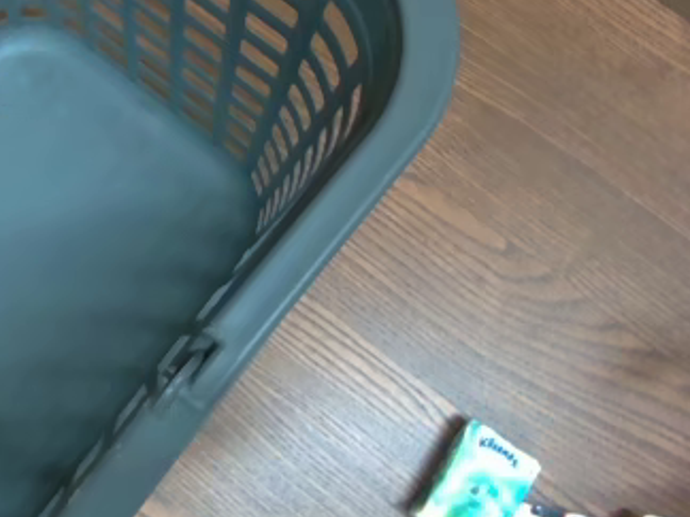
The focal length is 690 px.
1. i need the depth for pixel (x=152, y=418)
Maybe 7.3 in.
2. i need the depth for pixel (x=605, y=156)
Maybe 21.7 in.
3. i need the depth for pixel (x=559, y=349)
Maybe 20.2 in.
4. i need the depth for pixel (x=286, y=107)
Maybe 13.4 in.
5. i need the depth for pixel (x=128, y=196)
Maybe 17.6 in.
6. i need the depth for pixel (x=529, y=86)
Maybe 21.7 in.
